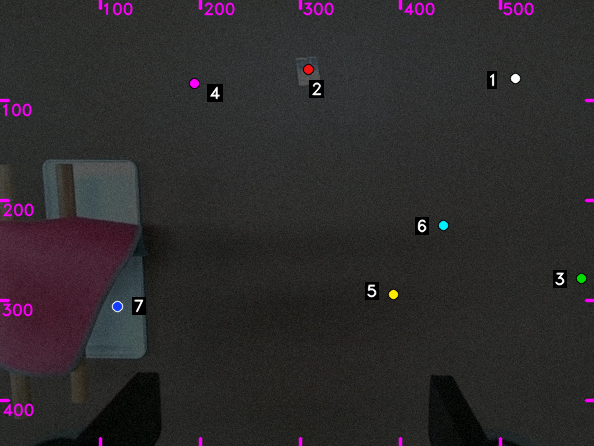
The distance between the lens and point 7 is 57 cm.
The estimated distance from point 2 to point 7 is 36 cm.
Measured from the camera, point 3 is 54 cm away.
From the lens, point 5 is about 55 cm away.
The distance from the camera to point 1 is 50 cm.
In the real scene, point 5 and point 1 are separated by 29 cm, point to point.
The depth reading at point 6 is 54 cm.
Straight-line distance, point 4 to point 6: 33 cm.
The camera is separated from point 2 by 51 cm.
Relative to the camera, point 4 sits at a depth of 52 cm.
